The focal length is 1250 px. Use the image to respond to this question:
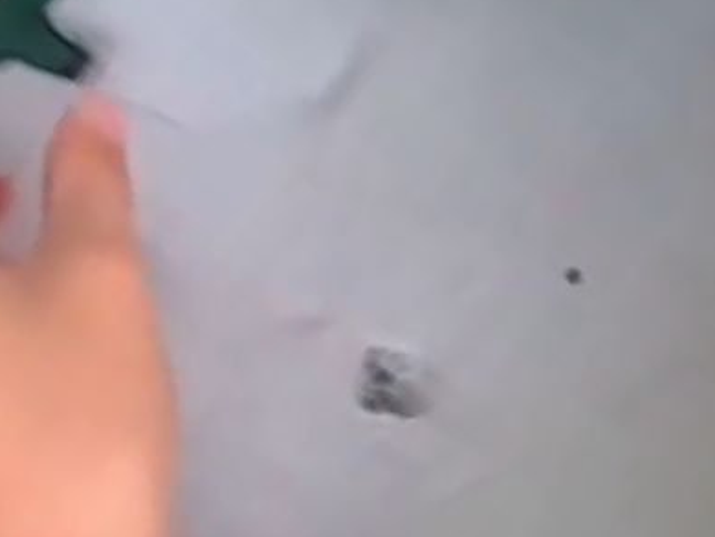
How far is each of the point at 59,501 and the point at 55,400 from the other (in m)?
0.018

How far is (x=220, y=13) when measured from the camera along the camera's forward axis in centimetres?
33.2

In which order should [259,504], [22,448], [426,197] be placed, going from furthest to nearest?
[426,197] → [259,504] → [22,448]

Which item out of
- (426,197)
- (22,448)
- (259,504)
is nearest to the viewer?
(22,448)

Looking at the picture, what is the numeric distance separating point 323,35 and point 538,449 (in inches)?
4.67

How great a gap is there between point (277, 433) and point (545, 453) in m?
0.061

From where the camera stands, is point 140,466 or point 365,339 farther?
point 365,339

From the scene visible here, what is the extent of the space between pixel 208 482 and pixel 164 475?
0.059 metres

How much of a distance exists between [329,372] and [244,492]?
0.116 ft

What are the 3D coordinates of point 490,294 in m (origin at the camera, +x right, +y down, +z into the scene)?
(0.031, 0.006, 0.310)

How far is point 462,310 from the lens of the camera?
12.13 inches

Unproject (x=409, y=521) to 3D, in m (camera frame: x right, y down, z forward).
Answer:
(0.011, 0.057, 0.287)

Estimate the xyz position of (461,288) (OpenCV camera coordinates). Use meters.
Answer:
(0.025, 0.005, 0.310)

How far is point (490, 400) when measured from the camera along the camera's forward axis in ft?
0.984

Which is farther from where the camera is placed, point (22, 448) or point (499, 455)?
point (499, 455)

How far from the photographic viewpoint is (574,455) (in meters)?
0.295

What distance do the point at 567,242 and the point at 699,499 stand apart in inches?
2.62

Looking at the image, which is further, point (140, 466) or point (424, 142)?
point (424, 142)

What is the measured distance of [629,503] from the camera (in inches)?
11.47

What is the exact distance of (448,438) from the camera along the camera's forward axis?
0.971 feet

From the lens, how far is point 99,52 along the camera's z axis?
32.7cm

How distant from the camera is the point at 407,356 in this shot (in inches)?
12.01

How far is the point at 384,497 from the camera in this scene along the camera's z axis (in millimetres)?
289
